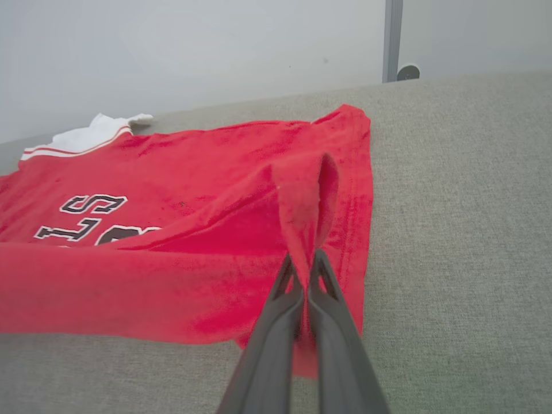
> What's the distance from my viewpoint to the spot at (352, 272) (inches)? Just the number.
7.2
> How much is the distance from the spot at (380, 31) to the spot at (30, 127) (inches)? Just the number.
31.0
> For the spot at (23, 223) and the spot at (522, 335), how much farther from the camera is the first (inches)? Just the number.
6.0
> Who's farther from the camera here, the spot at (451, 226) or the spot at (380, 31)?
spot at (380, 31)
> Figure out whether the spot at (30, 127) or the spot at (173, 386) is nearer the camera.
spot at (173, 386)
